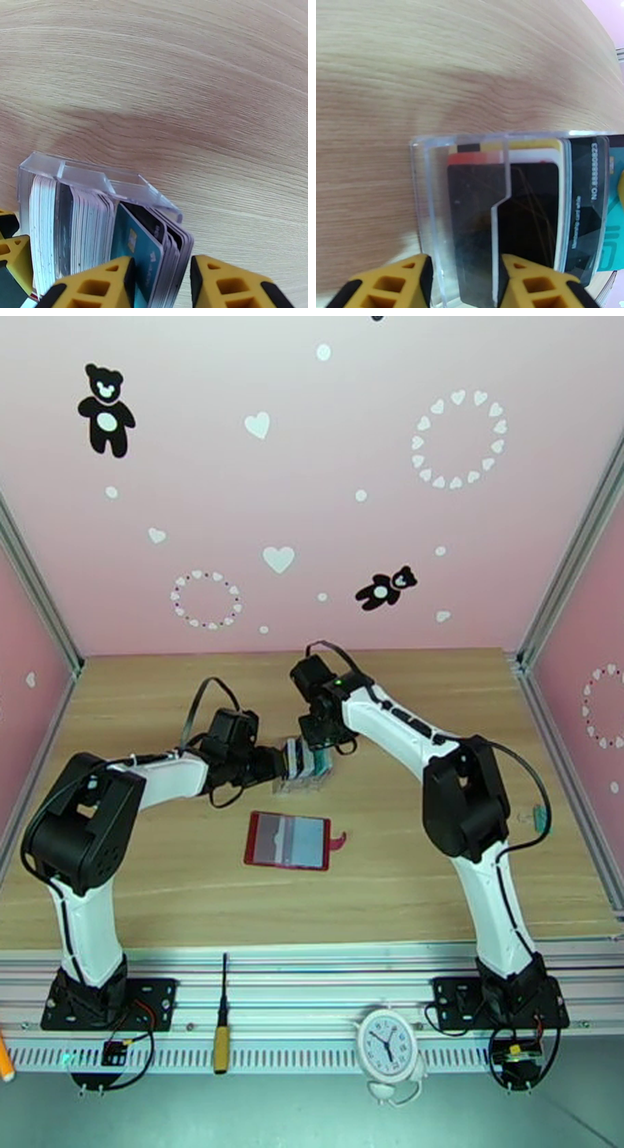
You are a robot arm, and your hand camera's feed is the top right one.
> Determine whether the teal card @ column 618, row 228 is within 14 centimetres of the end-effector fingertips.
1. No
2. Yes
2.
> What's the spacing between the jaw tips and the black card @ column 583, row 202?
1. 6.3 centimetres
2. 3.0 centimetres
1.
